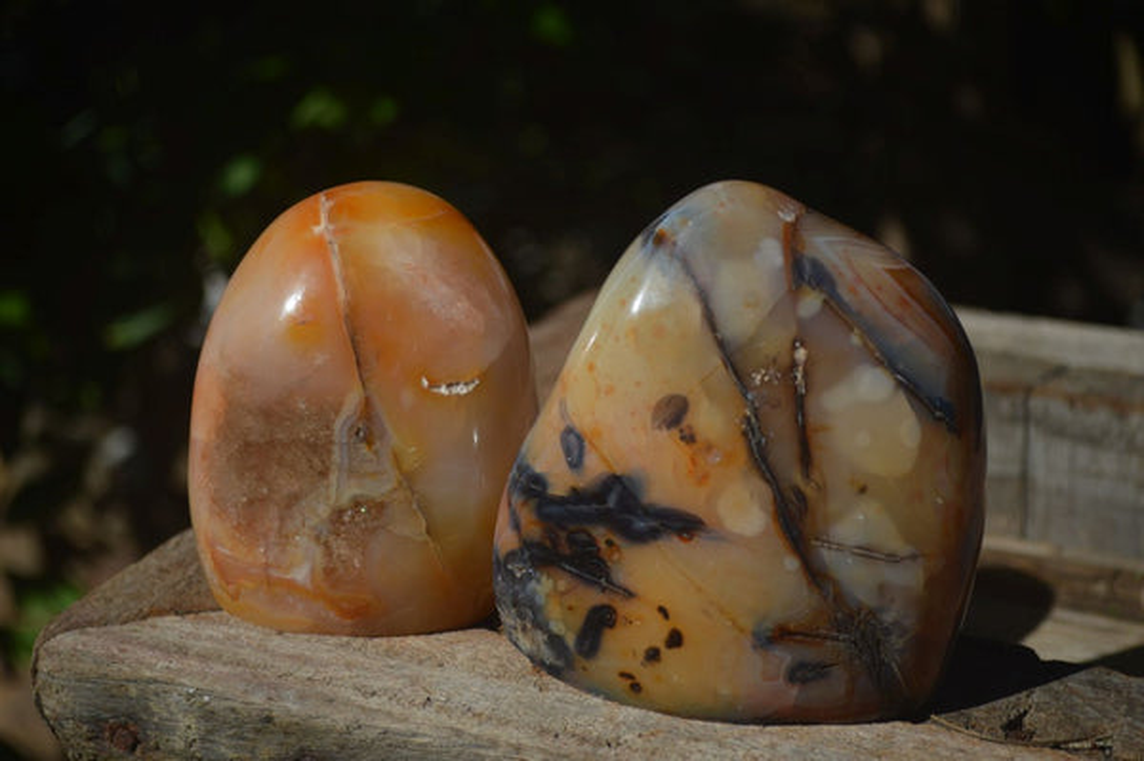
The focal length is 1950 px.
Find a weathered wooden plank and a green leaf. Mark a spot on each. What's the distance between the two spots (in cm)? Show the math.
Weathered wooden plank: at (1007, 435), depth ~ 59.1 cm
Green leaf: at (138, 327), depth ~ 64.6 cm
Difference in the image plane ~ 27.7 cm
Depth difference = 64.6 - 59.1 = 5.5 cm
Distance = sqrt(difference in the image plane**2 + depth difference**2) = sqrt(27.7**2 + 5.5**2) = 28.2 cm
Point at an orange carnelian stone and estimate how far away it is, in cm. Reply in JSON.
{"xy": [357, 416], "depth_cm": 42.2}
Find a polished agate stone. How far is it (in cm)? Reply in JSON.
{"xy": [750, 475], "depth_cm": 39.5}
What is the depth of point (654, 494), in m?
0.400
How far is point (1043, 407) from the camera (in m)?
0.583
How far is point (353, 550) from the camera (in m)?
0.428
